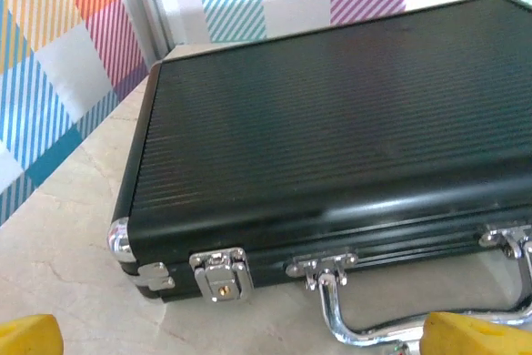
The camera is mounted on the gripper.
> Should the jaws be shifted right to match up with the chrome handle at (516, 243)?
yes
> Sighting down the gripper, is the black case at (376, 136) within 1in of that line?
no
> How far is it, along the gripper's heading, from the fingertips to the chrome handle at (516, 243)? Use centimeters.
The chrome handle at (516, 243) lies ahead of the gripper tips, along the gripper axis, by 7.2cm.
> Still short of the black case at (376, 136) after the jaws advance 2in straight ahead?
yes
